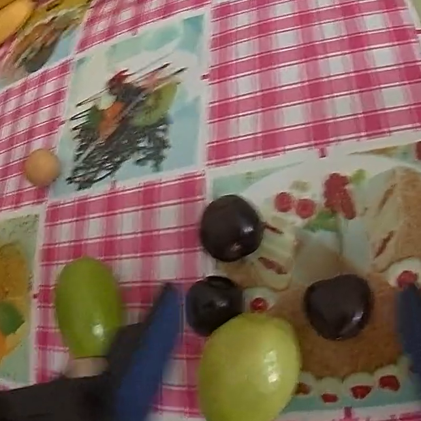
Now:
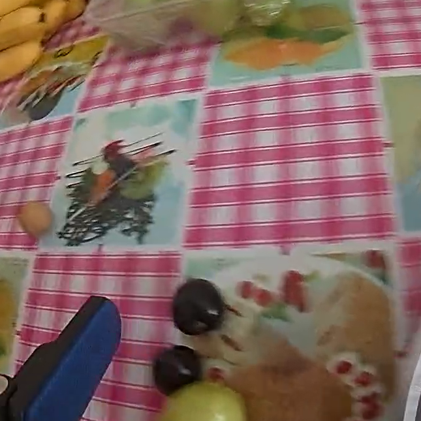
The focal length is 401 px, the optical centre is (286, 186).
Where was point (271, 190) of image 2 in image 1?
[297, 92]
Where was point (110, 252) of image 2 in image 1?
[125, 187]
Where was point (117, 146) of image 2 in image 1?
[122, 76]
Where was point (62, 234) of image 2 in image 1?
[72, 179]
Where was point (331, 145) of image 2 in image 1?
[357, 37]
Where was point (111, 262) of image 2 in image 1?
[128, 198]
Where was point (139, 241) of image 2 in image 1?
[156, 168]
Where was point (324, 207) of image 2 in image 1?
[359, 101]
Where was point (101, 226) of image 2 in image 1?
[113, 161]
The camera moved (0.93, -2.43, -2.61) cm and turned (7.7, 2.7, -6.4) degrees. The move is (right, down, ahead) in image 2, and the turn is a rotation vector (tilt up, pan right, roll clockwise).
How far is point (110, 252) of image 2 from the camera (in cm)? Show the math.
In image 1: (125, 187)
Lens distortion: too large to triangulate
Depth ≈ 23.8 cm
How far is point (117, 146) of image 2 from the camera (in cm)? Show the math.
In image 1: (122, 76)
Lens distortion: too large to triangulate
Depth ≈ 28.3 cm
